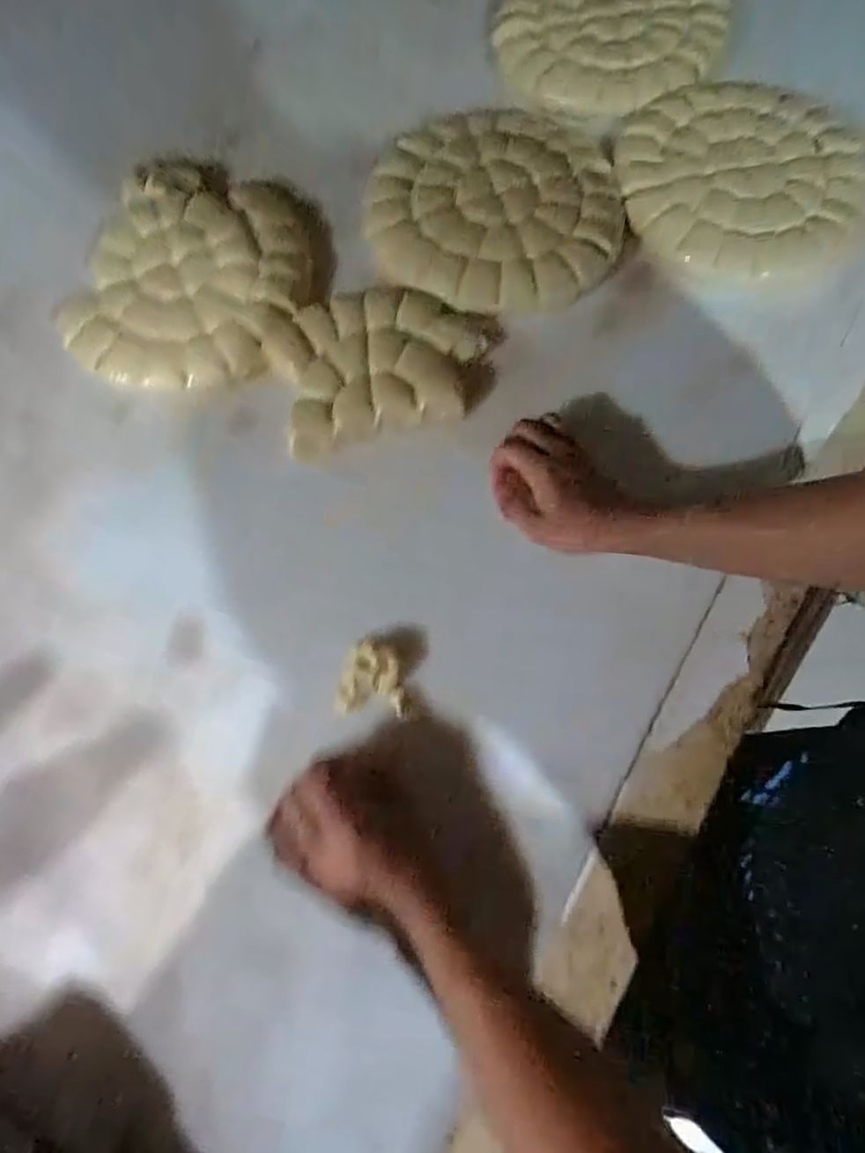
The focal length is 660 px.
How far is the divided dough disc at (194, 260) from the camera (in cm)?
65.2
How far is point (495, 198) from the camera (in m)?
0.647
